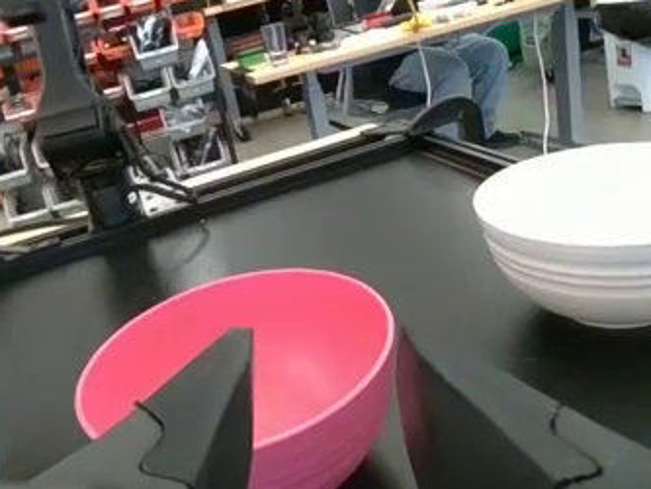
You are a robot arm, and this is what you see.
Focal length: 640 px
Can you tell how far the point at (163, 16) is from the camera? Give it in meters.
approx. 2.03 m
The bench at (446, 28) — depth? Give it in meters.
approx. 2.26 m
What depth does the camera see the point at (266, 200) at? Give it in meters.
approx. 0.70 m
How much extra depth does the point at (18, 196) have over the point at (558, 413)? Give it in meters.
approx. 2.01 m
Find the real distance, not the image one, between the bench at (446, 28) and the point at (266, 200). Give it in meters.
approx. 1.78 m
